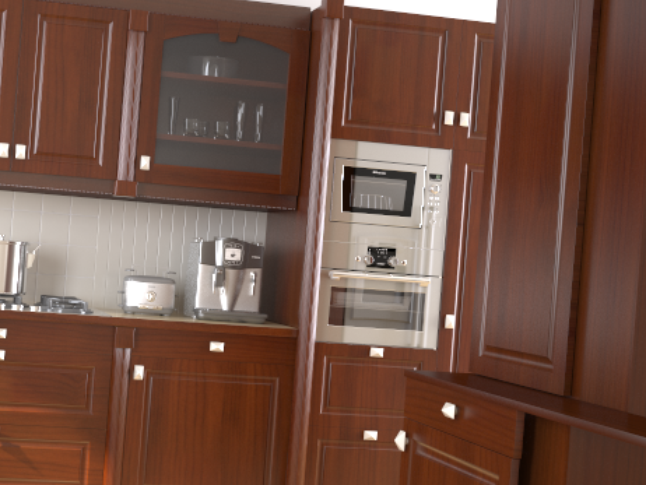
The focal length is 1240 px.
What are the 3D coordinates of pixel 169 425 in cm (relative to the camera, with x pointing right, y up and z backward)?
(-56, -67, -447)

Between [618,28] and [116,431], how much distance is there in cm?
239

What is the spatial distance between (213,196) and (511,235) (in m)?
1.74

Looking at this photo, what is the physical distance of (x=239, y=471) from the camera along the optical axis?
4.55m

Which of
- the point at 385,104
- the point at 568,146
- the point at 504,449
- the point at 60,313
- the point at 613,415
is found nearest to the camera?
the point at 613,415

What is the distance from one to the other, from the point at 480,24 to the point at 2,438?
2.37 m

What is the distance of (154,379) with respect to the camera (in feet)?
14.6

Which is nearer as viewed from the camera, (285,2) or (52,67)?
(52,67)

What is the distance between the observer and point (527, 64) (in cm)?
314

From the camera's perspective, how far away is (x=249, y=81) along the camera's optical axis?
468 cm

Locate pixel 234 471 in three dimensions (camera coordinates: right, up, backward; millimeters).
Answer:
(-327, -845, -4539)

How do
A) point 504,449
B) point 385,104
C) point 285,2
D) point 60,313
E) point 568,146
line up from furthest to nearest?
point 285,2 > point 385,104 > point 60,313 > point 568,146 > point 504,449

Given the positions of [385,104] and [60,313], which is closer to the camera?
[60,313]

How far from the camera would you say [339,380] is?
466 cm

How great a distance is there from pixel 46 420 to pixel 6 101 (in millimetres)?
1163

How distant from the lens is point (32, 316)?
427 centimetres

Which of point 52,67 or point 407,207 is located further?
point 407,207

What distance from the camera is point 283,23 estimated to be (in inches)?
186

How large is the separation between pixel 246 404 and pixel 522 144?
5.97 ft

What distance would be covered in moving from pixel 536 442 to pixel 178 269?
258cm

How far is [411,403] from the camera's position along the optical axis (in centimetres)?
323

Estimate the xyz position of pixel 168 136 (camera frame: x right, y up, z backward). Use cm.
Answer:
(-58, 40, -458)

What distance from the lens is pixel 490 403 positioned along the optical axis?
9.21ft
